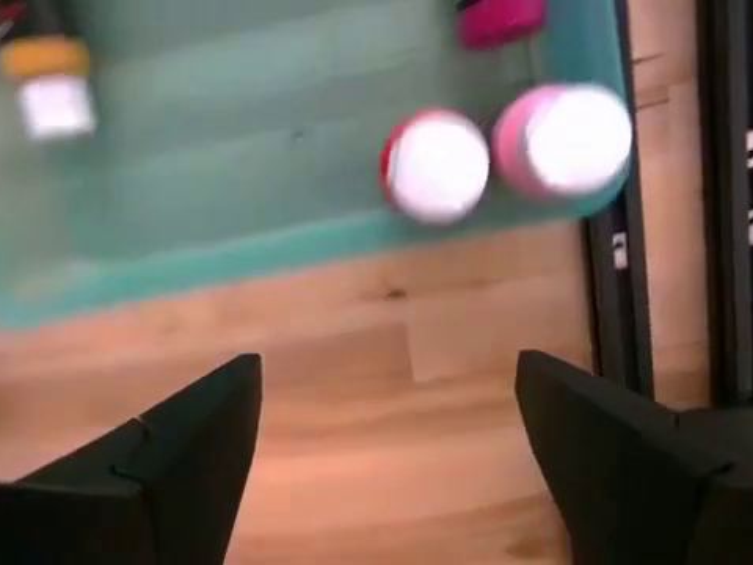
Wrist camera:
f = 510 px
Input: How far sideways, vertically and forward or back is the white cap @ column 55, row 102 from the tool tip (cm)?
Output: Left: 13.9 cm, then up: 5.2 cm, then forward: 13.6 cm
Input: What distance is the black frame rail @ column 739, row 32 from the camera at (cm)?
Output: 20.5 cm
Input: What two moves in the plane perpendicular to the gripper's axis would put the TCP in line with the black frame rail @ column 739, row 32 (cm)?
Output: Right: 14.7 cm, then up: 7.9 cm
